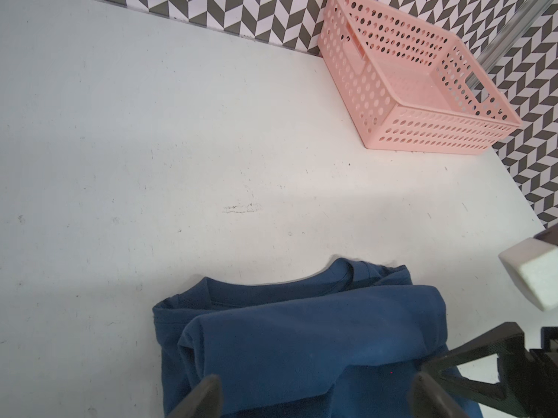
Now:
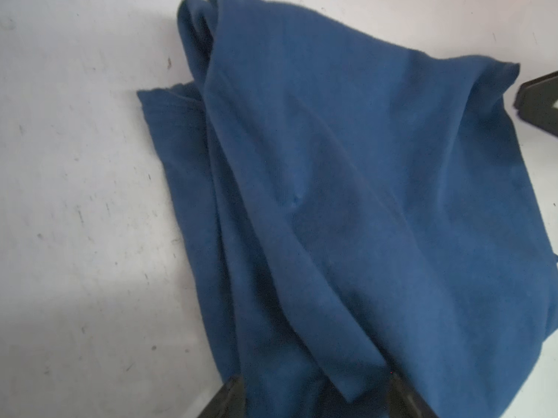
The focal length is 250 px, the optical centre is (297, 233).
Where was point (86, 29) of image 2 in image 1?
[166, 277]
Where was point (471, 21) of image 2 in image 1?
[405, 207]
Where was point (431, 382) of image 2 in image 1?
out of view
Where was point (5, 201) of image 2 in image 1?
[116, 383]
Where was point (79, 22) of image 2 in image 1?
[164, 274]
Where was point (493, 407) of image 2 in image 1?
out of view
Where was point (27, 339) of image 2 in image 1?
out of view
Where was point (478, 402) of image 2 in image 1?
out of view
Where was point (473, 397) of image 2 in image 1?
out of view
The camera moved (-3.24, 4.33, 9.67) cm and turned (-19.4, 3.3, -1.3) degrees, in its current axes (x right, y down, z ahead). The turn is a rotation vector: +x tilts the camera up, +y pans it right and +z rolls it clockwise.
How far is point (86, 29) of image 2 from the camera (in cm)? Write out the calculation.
Match in image 1: (166, 277)
Lens distortion: small, but non-square pixels can throw off triangulation
Depth: about 10.8 cm
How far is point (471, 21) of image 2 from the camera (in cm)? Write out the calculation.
Match in image 1: (405, 207)
Lens distortion: small, but non-square pixels can throw off triangulation
Depth: about 25.0 cm
